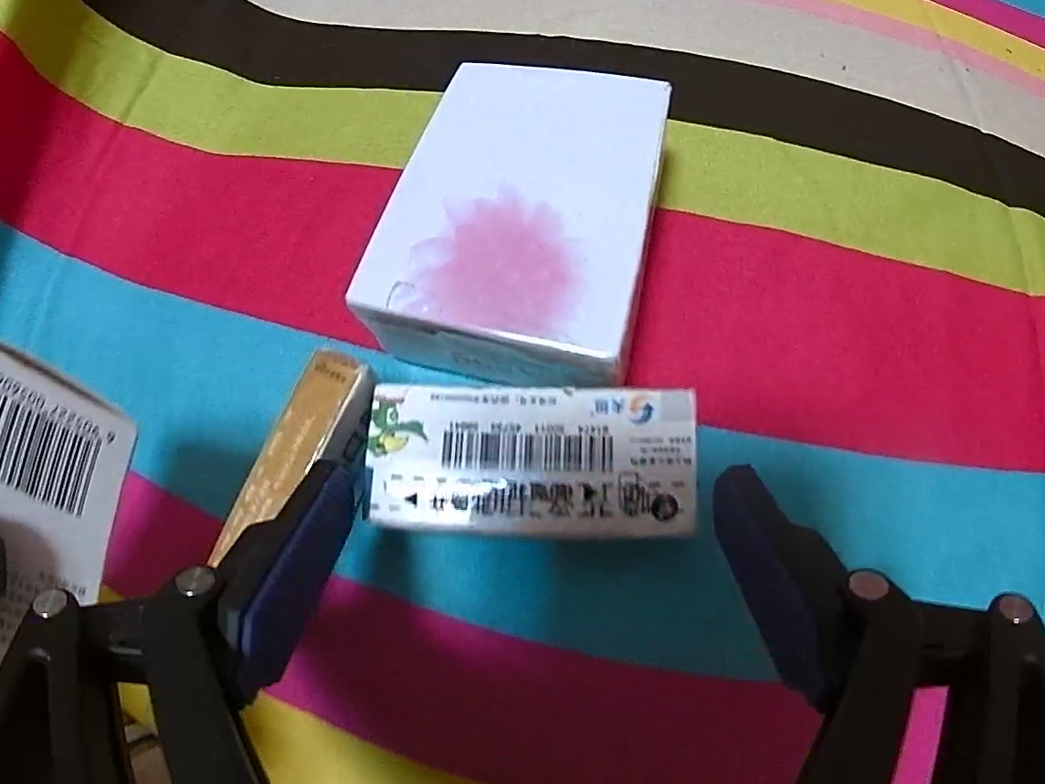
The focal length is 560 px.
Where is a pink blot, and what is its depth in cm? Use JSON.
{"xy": [503, 269], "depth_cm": 12.7}
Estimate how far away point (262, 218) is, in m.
0.188
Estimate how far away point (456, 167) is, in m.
0.141
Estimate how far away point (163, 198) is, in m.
0.196
